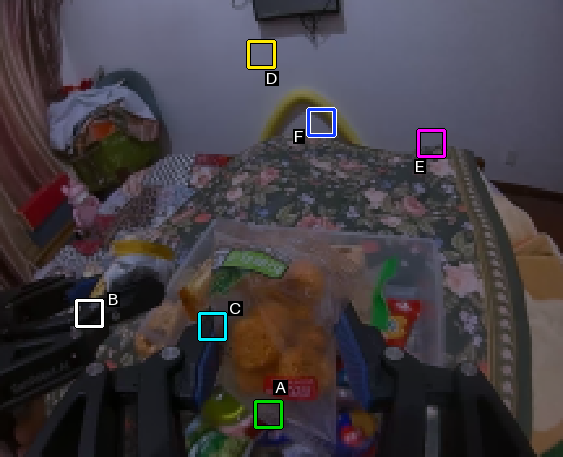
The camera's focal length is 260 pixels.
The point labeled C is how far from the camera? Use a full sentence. From the lens, the point labeled C is about 0.092 m away.
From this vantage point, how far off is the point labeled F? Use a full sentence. The image puts the point labeled F at a depth of 1.303 m.
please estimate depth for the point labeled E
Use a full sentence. The estimated depth of the point labeled E from the camera is 1.213 m.
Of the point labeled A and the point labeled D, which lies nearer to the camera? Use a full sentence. Between the point labeled A and the point labeled D, the one that comes first in depth is the point labeled A.
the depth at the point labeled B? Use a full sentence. The camera sees the point labeled B at a depth of 0.095 m.
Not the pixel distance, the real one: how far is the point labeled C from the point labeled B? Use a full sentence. From the point labeled C to the point labeled B it is 0.065 m.
